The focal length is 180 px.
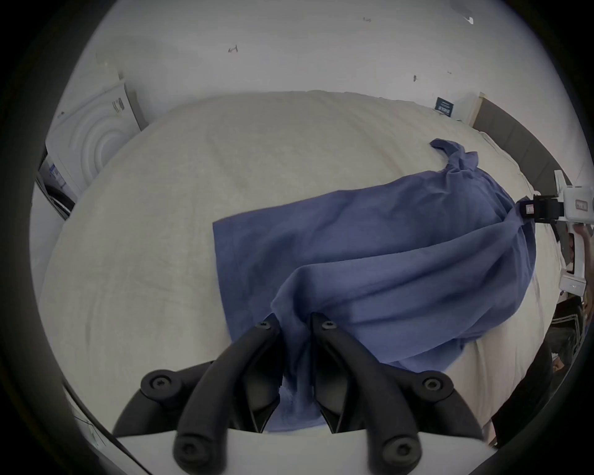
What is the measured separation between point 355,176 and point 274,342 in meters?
0.223

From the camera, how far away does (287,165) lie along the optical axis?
23.7 centimetres

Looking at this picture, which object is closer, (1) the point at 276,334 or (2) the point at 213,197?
(1) the point at 276,334

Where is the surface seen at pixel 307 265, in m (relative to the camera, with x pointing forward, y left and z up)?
(0.132, -0.008, -0.021)

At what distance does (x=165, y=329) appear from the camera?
120 mm

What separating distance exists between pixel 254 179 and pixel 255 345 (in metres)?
0.201

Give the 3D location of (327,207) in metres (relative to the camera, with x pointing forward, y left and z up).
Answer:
(0.184, -0.032, 0.032)

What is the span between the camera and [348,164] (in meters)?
0.241

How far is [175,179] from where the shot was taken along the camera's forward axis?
23.1 centimetres

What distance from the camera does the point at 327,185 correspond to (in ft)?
0.702

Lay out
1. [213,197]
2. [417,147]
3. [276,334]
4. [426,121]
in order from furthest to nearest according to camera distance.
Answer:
[426,121] > [417,147] > [213,197] > [276,334]

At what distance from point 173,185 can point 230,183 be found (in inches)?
4.19

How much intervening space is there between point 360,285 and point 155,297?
7.78 inches

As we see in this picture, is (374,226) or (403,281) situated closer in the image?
(403,281)

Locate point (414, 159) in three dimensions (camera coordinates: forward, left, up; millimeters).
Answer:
(268, -226, 151)

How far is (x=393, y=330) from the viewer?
112mm

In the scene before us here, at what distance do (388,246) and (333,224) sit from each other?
5.8 centimetres

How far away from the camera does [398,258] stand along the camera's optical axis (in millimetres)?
136

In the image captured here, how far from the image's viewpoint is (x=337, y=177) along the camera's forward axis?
0.733 ft

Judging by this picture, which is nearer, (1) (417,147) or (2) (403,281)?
(2) (403,281)

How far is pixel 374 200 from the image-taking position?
19.2 cm

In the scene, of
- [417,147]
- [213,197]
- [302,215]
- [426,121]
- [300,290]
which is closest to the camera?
[300,290]

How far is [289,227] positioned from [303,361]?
0.390 feet
